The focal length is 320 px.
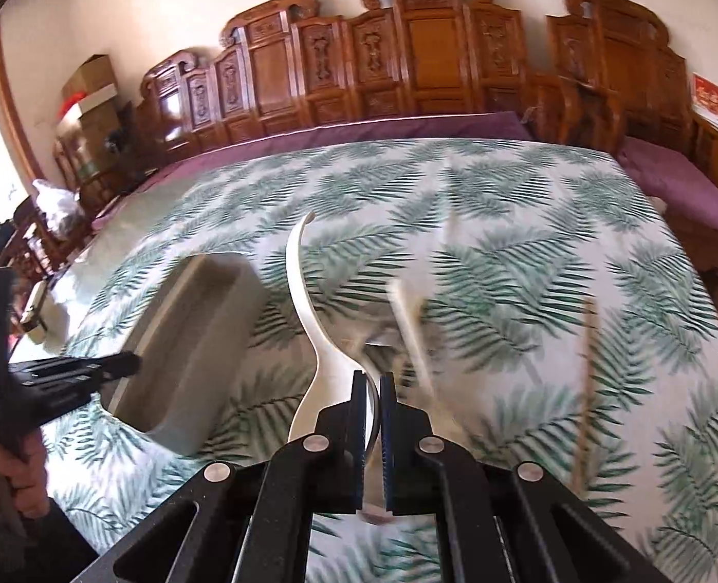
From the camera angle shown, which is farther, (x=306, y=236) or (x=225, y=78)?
(x=225, y=78)

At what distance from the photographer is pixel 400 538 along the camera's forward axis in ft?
0.516

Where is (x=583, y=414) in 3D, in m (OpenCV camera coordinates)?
(0.170, 0.092, 0.182)

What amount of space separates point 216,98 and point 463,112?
1.168 meters

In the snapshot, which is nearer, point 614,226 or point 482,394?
point 482,394

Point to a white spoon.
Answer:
(308, 312)

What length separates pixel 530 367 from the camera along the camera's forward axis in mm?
222

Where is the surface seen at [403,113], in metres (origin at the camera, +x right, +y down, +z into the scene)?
(0.169, -0.705, 1.099)

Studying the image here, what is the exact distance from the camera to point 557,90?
0.537m

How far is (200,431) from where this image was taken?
0.738ft

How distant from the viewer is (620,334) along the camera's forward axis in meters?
0.217

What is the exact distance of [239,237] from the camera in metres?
0.449

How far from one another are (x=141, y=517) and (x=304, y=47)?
4.920 feet

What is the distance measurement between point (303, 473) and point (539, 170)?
541mm

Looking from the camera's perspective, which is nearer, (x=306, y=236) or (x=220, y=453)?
(x=220, y=453)

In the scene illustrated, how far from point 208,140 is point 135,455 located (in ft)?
5.294

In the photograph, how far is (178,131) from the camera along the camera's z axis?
55.44 inches

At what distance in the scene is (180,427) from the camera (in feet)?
0.669
